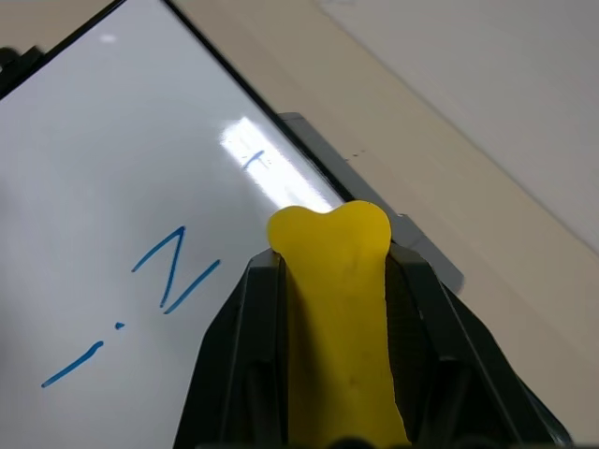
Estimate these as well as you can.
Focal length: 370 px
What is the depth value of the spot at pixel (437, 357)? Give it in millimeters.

62

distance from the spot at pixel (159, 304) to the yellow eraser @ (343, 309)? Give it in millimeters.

100

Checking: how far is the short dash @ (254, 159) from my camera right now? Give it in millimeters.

166

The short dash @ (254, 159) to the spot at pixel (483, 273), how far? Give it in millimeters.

298

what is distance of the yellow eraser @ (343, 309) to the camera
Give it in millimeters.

86

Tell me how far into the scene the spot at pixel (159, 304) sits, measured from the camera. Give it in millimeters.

157

